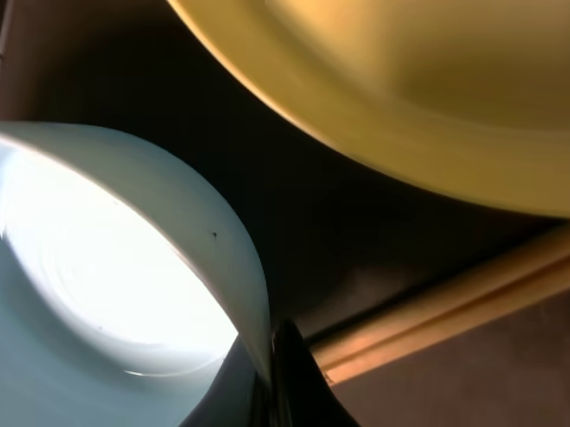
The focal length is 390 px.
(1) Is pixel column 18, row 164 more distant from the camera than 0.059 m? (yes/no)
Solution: Yes.
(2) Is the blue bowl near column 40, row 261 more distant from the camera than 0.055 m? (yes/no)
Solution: Yes.
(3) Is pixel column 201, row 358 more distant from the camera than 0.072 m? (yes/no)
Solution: Yes.
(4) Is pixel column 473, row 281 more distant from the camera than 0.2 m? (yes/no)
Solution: No.
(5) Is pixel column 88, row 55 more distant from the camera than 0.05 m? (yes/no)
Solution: Yes.
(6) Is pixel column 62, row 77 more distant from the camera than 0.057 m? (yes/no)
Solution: Yes.
